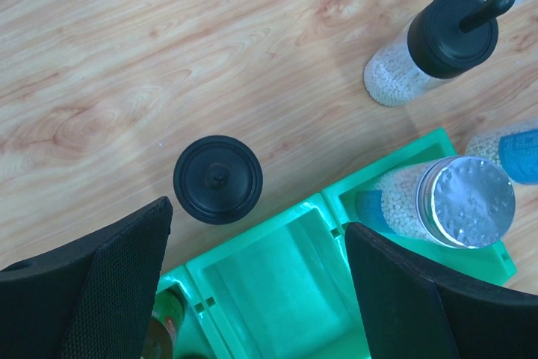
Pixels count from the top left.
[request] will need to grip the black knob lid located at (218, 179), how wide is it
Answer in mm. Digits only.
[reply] 60
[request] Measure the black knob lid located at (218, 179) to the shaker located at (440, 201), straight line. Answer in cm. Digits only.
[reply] 13.8
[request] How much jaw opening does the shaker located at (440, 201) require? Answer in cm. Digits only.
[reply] 5.1
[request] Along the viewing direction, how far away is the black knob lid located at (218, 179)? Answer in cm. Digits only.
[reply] 21.7
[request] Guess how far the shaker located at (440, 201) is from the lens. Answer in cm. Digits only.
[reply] 19.0
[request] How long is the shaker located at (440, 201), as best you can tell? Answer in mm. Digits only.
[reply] 114
